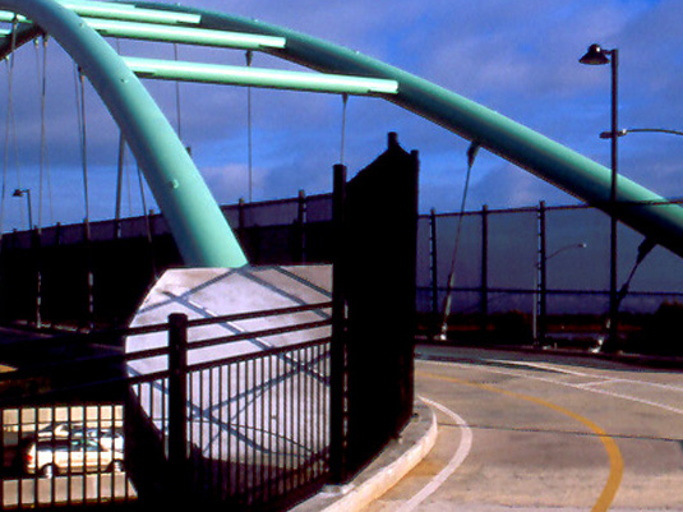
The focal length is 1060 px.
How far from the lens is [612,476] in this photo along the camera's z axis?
9.40 m

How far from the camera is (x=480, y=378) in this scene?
18.6 meters

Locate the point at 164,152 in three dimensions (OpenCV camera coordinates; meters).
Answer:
(-3.45, -2.01, 20.70)

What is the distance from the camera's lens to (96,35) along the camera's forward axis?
83.6ft

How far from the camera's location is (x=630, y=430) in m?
12.1

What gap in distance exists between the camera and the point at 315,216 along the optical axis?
70.7 feet

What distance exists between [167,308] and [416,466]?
4142 mm

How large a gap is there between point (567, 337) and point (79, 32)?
44.5 ft

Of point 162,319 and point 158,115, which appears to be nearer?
point 162,319

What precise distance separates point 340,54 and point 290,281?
2201 centimetres

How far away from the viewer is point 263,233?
76.0 ft

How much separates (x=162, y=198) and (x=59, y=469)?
875cm

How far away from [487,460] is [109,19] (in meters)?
26.5

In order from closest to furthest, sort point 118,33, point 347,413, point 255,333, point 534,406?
point 255,333
point 347,413
point 534,406
point 118,33

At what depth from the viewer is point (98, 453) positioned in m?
6.41

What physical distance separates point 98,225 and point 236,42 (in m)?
7.68

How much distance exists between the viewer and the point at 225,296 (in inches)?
518

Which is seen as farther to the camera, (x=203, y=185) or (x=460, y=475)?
(x=203, y=185)

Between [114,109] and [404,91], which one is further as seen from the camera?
[404,91]

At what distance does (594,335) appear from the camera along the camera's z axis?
25179 millimetres

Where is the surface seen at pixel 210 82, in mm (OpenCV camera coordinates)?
(-3292, -4347, 26656)

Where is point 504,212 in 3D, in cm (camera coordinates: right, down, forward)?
(370, -98, 2409)

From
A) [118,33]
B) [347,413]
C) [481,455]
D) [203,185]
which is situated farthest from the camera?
[118,33]
